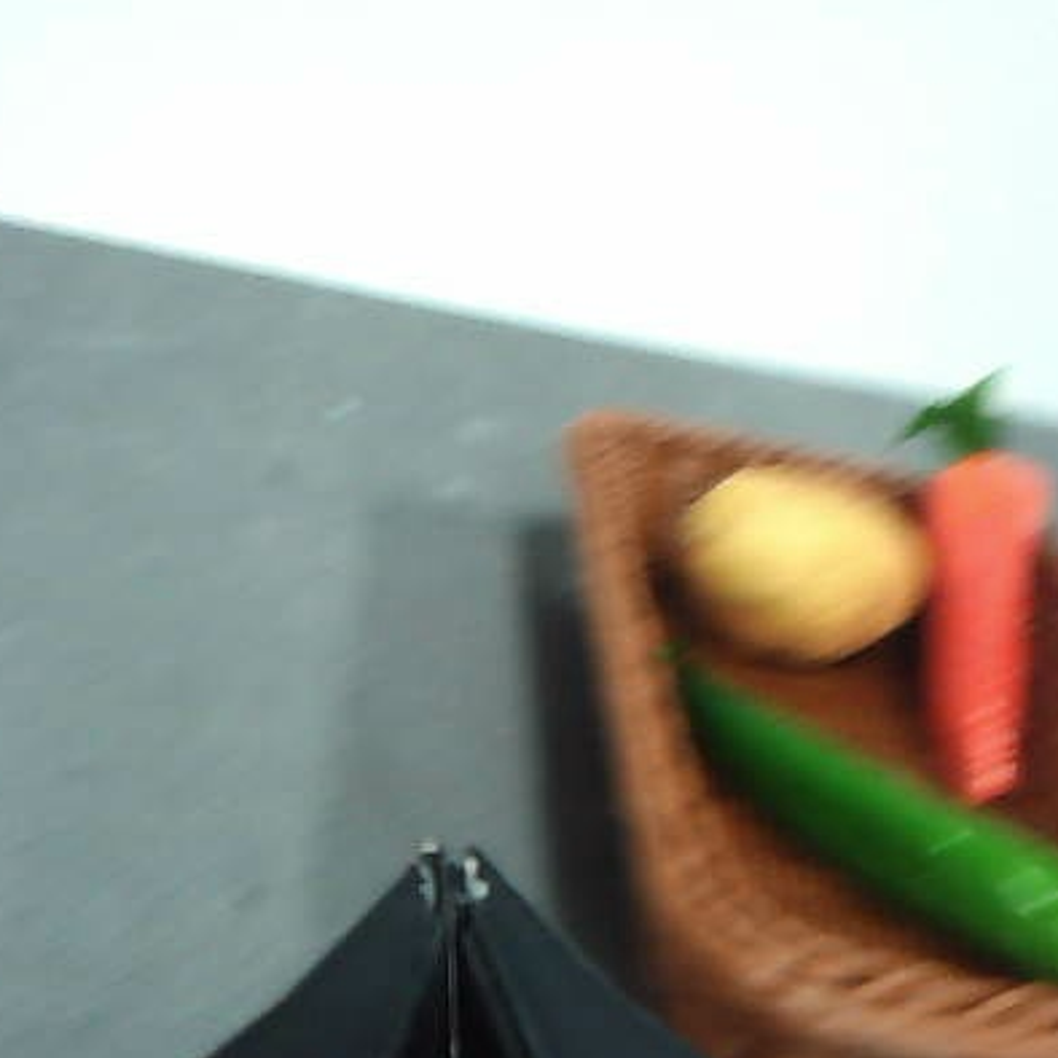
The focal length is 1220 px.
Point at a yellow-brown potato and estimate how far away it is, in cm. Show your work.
Location: (806, 562)
Opposite edges: (675, 539), (924, 592)
Apparent size = √((924 - 675)² + (592 - 539)²) = 255 px
True size ≈ 8.9 cm
Depth = focal length × true size / apparent size = 1220 × 8.9 / 255 = 42.6 cm
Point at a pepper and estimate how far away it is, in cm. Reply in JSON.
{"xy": [908, 833], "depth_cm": 31.7}
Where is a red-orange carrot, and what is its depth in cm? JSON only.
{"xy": [984, 616], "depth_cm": 41.2}
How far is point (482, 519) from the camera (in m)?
0.503
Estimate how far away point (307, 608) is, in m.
0.414
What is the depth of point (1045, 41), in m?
0.697
